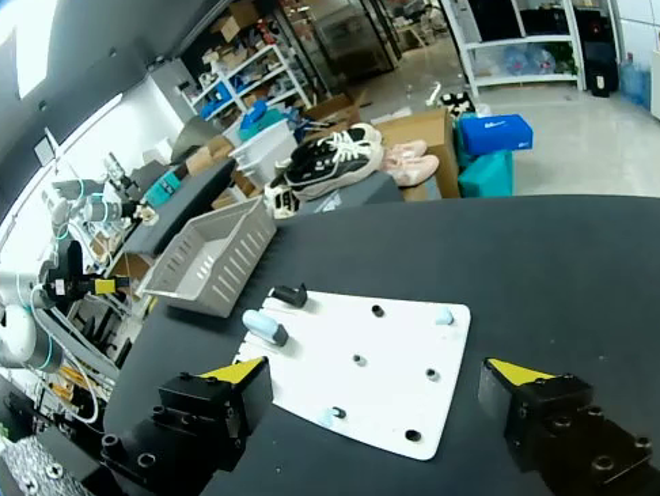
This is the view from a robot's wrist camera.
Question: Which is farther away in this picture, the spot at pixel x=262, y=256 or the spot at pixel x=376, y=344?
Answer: spot at pixel x=262, y=256

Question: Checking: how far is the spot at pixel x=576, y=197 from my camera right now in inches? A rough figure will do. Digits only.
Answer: 11

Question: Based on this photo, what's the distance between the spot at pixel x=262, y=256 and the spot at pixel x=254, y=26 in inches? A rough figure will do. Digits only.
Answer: 142

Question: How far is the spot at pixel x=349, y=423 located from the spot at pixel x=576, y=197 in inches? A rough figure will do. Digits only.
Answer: 15

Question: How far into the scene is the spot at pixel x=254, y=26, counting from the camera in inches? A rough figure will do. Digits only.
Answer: 106

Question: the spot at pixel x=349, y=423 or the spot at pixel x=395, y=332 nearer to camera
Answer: spot at pixel x=349, y=423

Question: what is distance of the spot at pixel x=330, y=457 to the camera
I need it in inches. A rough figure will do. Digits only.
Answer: 9

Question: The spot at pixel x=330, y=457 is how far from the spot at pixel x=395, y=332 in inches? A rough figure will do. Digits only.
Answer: 6

